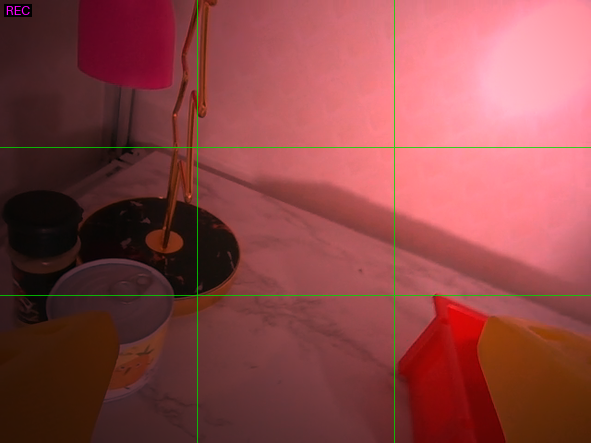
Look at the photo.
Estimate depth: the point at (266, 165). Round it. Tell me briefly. About 0.53 m from the camera.
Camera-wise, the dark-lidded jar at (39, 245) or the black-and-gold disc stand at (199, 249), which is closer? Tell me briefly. The dark-lidded jar is the nearer one.
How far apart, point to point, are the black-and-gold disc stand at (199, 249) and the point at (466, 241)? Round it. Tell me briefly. 0.39 m
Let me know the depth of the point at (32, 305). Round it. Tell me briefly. The point at (32, 305) sits about 0.24 m away.
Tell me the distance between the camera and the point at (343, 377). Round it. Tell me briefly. Approximately 0.32 m.
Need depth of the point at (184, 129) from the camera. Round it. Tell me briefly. The depth is 0.53 m.
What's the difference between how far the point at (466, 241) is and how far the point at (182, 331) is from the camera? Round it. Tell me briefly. The gap is 0.23 m.
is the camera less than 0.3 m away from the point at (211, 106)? Nope
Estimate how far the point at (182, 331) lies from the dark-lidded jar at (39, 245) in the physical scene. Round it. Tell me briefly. It comes to 0.13 m.
